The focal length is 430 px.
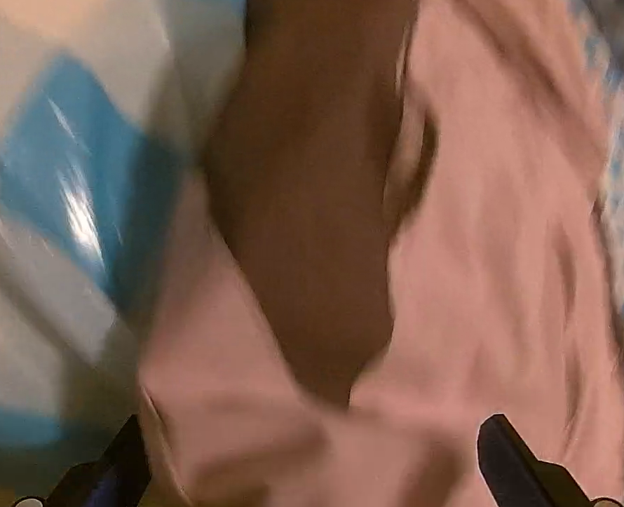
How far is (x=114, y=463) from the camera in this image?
79 millimetres

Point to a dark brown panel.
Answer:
(320, 184)

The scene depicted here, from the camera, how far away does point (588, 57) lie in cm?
77.7

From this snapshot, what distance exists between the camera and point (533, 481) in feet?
0.25

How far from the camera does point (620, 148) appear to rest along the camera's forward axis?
2.803ft

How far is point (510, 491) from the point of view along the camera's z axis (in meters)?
0.09

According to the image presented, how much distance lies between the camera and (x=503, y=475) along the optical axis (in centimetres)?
9.0

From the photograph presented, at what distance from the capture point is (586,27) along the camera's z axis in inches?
30.48
